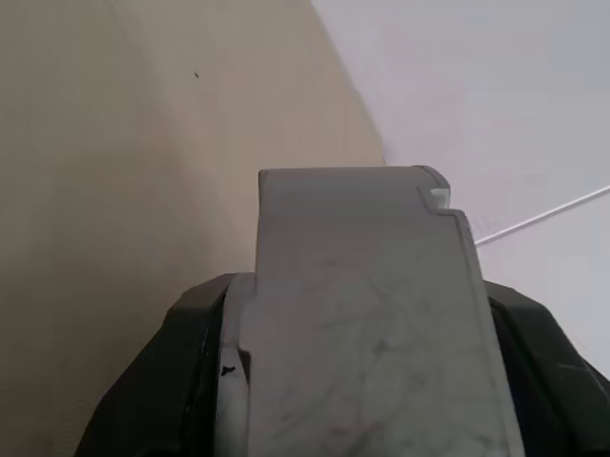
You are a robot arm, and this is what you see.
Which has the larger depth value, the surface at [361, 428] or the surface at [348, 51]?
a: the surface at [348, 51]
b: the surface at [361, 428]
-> a
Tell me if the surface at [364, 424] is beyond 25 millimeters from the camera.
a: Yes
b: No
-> a
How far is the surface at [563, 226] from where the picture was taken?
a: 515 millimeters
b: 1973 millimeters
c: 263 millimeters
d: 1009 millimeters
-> a
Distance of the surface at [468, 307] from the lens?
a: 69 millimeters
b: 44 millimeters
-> a
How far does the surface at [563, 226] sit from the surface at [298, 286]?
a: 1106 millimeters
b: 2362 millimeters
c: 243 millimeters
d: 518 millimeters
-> d
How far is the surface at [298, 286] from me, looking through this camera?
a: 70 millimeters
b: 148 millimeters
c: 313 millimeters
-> a
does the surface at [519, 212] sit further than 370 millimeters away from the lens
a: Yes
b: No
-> a
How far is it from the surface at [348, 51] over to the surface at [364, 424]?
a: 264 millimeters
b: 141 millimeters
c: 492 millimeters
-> c
